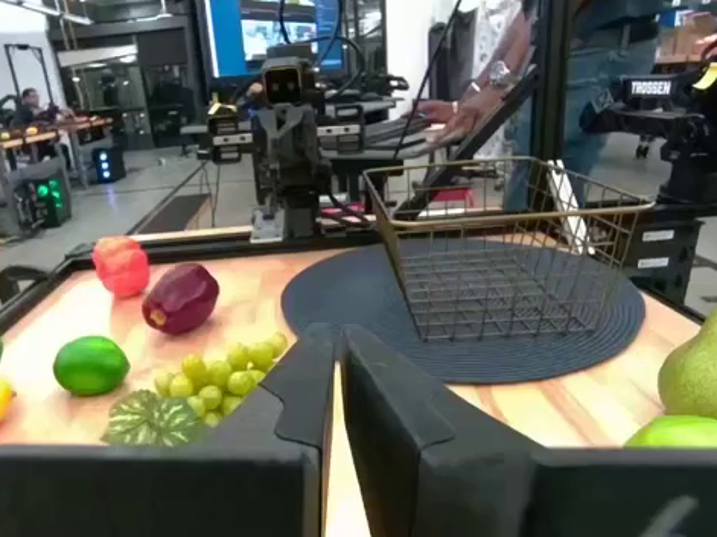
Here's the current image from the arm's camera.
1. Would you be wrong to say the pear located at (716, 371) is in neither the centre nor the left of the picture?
no
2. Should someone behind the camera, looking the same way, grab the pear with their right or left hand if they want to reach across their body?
left
